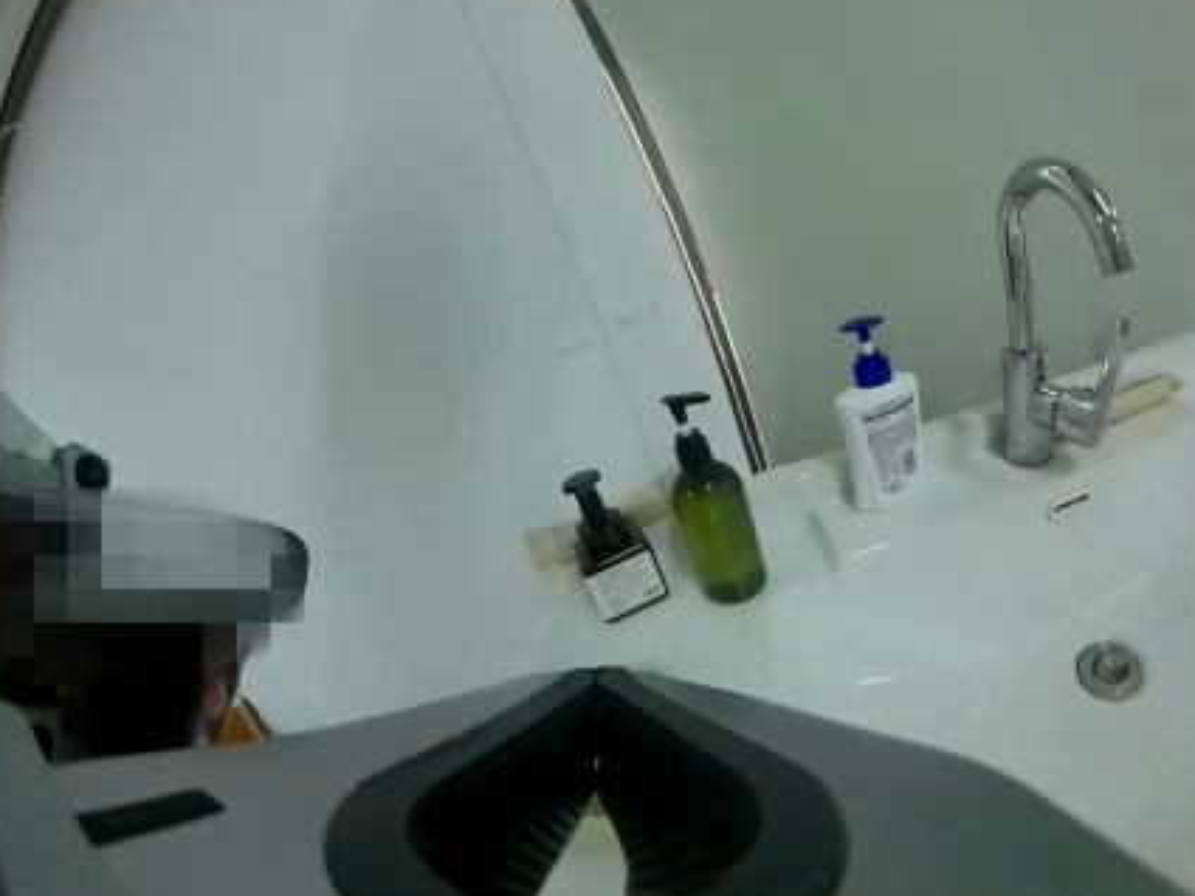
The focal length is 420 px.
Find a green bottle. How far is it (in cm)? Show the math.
Position in the image: (714, 508)
Endpoints: (673, 507), (741, 488)
Size in the image = √((741 − 673)² + (507 − 488)²) = 71 px
Actual size ≈ 5.5 cm
Distance = focal length × actual size / size in the image = 420 × 5.5 / 71 = 32.5 cm
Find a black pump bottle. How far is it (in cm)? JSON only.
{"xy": [613, 550], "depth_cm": 37.1}
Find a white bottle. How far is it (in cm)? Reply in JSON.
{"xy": [877, 424], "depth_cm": 31.0}
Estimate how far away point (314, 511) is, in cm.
56.1
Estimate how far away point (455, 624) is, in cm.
58.1
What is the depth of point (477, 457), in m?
0.48
